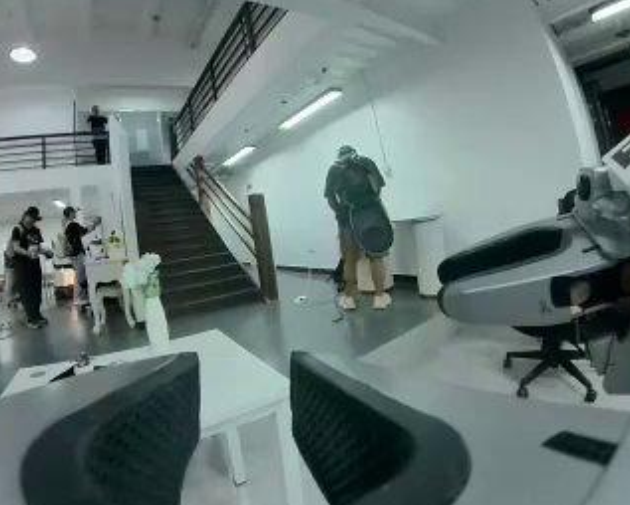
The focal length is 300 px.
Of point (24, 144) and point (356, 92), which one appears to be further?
point (24, 144)

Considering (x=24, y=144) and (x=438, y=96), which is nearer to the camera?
(x=438, y=96)

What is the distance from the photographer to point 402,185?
3.280 m

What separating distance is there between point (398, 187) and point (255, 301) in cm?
209.3

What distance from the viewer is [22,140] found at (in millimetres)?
3969

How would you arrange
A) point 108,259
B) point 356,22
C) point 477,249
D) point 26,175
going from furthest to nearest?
point 26,175, point 108,259, point 356,22, point 477,249

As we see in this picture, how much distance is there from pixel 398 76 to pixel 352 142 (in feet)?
3.213

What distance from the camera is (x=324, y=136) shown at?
4.010 m

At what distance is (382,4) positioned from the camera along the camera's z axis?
2009 millimetres

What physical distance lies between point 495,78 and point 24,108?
25.835 feet

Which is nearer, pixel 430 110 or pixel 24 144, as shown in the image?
pixel 430 110

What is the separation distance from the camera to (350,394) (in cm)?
8.0

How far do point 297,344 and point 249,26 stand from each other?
3522mm

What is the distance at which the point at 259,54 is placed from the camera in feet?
9.056

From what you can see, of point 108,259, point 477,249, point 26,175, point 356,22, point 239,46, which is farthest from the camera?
point 26,175

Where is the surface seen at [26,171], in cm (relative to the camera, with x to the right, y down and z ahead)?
(-559.8, -143.5, 402.7)

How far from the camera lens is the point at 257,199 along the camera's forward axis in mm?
3427

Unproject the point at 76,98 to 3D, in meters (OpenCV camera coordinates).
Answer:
(-4.971, -3.224, 4.506)

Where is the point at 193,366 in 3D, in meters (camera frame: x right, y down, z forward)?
(-0.038, 0.039, 0.091)

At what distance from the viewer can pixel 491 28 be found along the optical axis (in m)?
2.121

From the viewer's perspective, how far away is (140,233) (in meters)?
2.714

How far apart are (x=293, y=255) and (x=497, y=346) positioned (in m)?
3.415

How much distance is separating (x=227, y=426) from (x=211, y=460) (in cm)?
79.7
